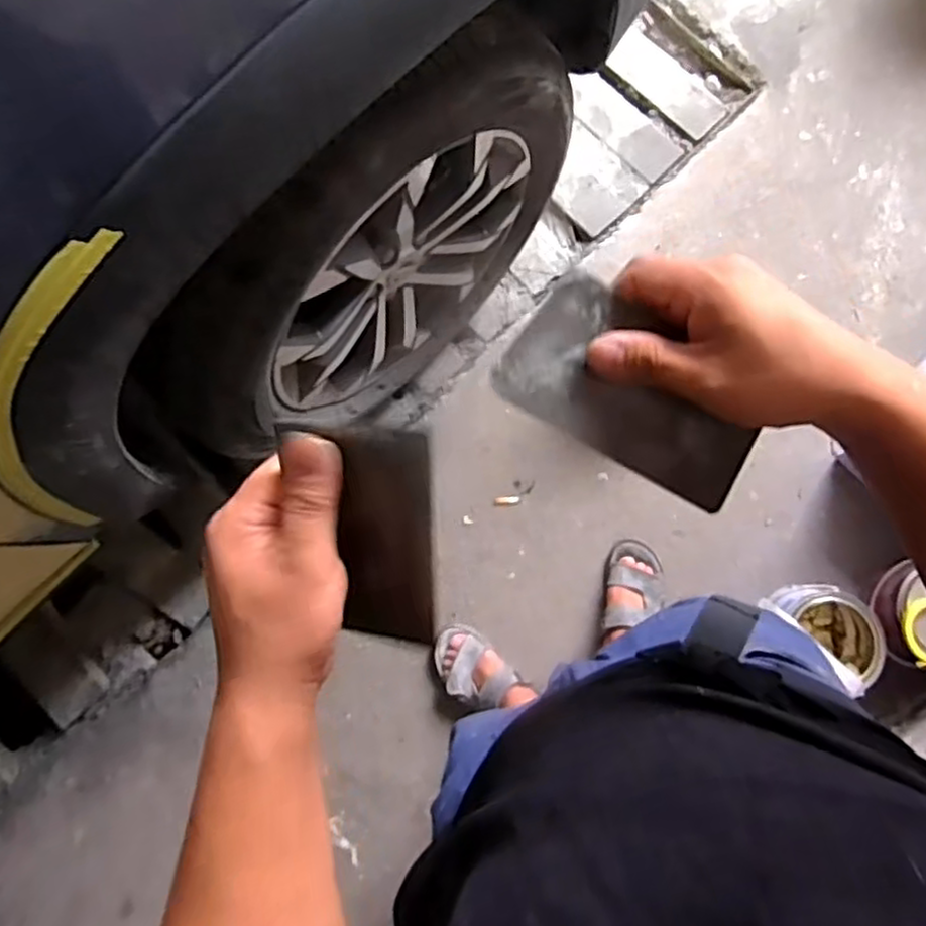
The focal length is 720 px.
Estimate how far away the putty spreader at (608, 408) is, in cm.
35.4
